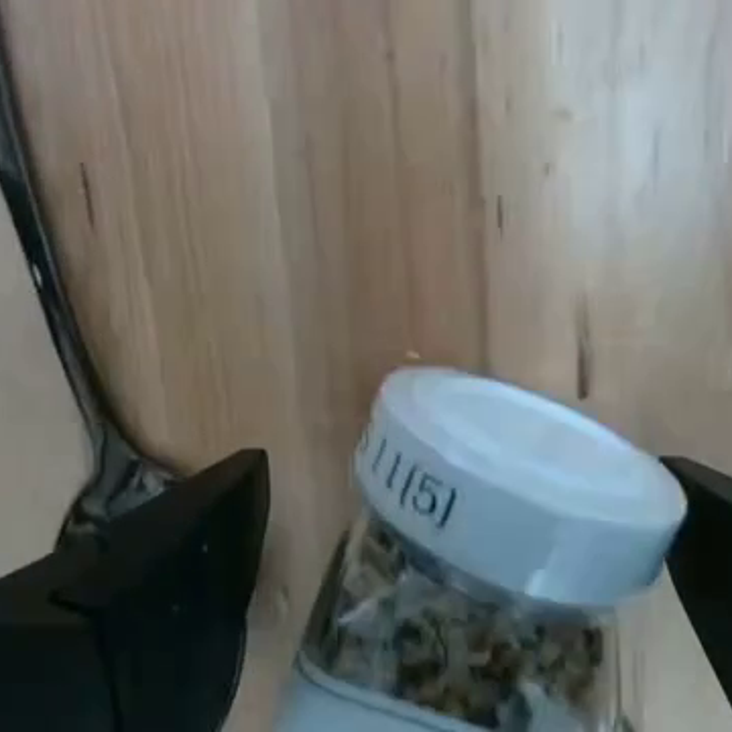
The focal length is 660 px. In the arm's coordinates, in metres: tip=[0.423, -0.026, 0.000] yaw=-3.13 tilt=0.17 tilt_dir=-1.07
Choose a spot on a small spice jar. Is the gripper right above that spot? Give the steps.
Small spice jar: pixel (513, 529)
Where the gripper would land: (468, 483)
Error right in the picture ≈ 0.005 m
Error up in the picture ≈ 0.006 m (as if seen from straight overhead; perspective puts the point's pixel below the landing spot)
Picture right, in the arm's axes = (cos(yaw), sin(yaw)) = (cos(-3.13), sin(-3.13)) = (-1.000, -0.012)
Picture up, in the arm's axes = (-sin(yaw), cos(yaw)) = (0.012, -1.000)
Move = error right · picture right + error up · picture up = 0.005 · (-1.000, -0.012) + 0.006 · (0.012, -1.000) = (-0.005, -0.006) m
Target = tip + move = (0.423, -0.026) + (-0.005, -0.006) = (0.418, -0.032) m
Length of the move = √((-0.005)² + (-0.006)²) = 0.008 m
Lined up (within 0.02 m)? 0.008 < 0.02, so yes
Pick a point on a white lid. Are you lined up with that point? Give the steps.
White lid: pixel (499, 478)
Where the gripper would land: (468, 483)
Error right in the picture ≈ 0.003 m
Error up in the picture ≈ 0.012 m
Picture right, in the arm's axes = (cos(yaw), sin(yaw)) = (cos(-3.13), sin(-3.13)) = (-1.000, -0.012)
Picture up, in the arm's axes = (-sin(yaw), cos(yaw)) = (0.012, -1.000)
Move = error right · picture right + error up · picture up = 0.003 · (-1.000, -0.012) + 0.012 · (0.012, -1.000) = (-0.003, -0.012) m
Target = tip + move = (0.423, -0.026) + (-0.003, -0.012) = (0.420, -0.038) m
Length of the move = √((-0.003)² + (-0.012)²) = 0.012 m
Lined up (within 0.02 m)? 0.012 < 0.02, so yes
